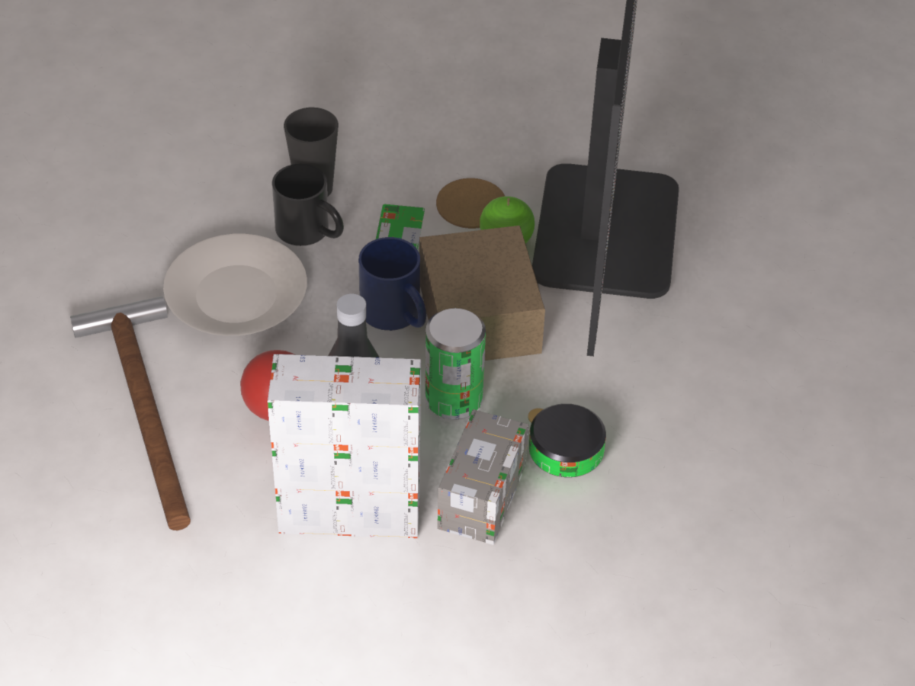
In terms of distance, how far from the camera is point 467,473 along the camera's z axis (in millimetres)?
2003

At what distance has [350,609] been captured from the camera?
197.0 cm

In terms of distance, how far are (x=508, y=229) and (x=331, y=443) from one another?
17.74 inches

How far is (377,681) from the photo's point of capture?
75.25 inches

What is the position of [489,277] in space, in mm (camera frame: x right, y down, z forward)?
(38, -76, 2195)

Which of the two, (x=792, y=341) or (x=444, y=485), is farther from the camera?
(x=792, y=341)

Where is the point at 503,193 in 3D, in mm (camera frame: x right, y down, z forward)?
(59, -189, 2398)

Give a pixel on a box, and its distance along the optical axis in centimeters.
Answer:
[486,286], 218.5 centimeters

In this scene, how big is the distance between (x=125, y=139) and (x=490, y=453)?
2.446 feet

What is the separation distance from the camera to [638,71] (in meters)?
2.574

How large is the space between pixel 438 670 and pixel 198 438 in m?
0.406

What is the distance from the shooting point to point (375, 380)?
1.893m

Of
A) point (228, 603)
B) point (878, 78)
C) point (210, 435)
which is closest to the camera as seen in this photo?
point (228, 603)

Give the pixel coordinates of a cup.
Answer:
(313, 139)

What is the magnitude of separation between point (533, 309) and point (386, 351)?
0.609ft

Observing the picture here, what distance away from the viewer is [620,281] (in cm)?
228.8

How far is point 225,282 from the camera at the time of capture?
2.282 m

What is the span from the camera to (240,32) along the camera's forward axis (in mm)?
2614

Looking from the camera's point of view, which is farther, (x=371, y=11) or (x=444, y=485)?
(x=371, y=11)
